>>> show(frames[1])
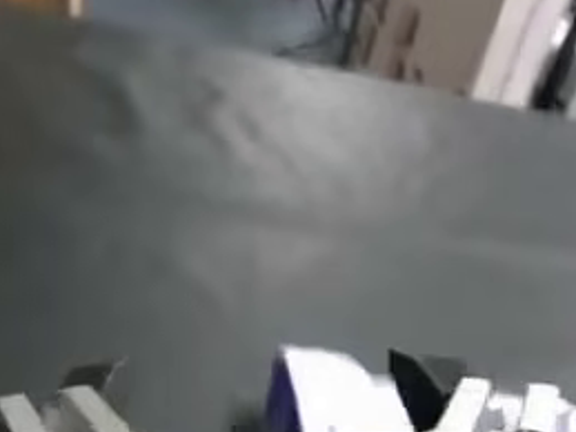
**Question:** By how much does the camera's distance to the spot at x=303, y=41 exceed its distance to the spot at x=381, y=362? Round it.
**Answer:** 2.54 m

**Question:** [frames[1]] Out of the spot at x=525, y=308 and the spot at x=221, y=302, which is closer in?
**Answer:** the spot at x=221, y=302

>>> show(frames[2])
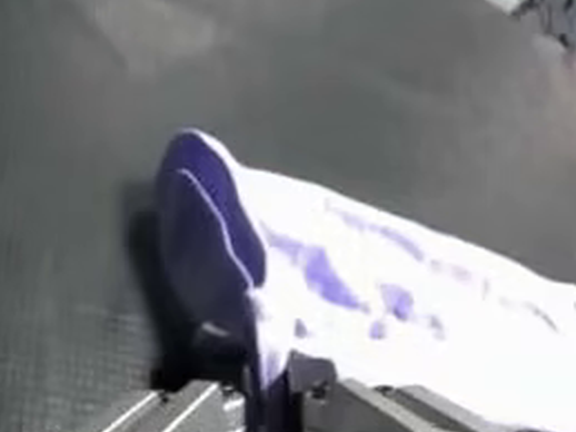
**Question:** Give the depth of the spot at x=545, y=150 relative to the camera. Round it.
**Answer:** 0.47 m

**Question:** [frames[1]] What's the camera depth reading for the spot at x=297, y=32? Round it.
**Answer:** 2.91 m

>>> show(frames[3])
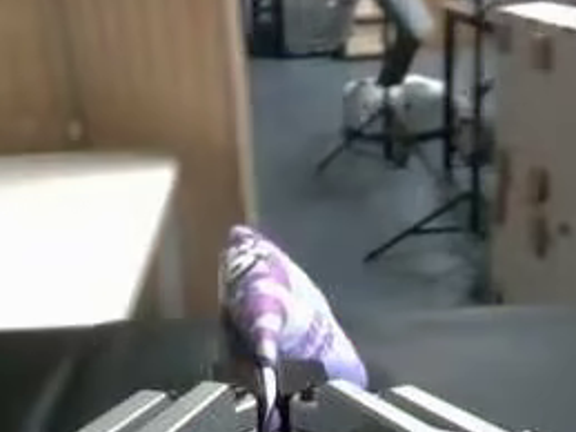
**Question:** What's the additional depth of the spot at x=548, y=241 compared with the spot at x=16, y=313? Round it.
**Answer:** 1.06 m

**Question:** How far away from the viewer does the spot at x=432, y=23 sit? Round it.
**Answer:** 3.65 m

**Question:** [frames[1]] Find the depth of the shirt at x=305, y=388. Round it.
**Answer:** 0.24 m

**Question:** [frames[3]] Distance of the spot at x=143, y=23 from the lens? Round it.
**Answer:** 1.15 m

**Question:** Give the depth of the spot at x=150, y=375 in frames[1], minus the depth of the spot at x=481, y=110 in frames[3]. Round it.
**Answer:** -2.33 m

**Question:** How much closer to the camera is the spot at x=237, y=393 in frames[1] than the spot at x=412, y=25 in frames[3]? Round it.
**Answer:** 3.35 m

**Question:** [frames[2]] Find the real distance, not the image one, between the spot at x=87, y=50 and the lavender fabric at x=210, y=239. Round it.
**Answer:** 0.10 m

